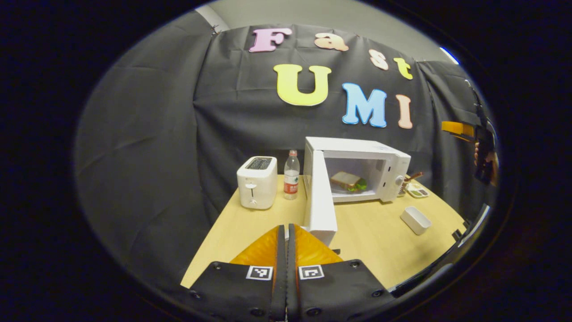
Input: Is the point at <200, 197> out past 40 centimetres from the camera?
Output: yes
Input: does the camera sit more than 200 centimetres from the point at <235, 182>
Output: no
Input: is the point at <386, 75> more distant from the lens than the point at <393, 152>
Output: yes
